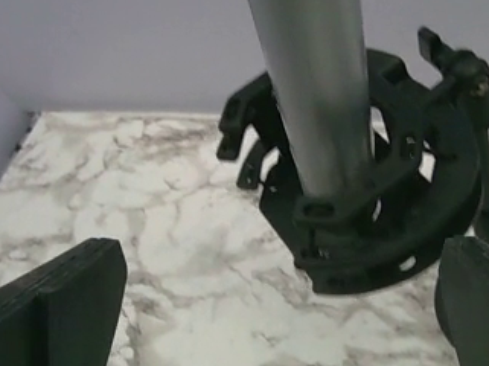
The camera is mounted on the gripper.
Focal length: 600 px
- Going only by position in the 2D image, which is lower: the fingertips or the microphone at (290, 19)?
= the fingertips
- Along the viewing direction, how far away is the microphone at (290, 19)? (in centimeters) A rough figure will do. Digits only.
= 17
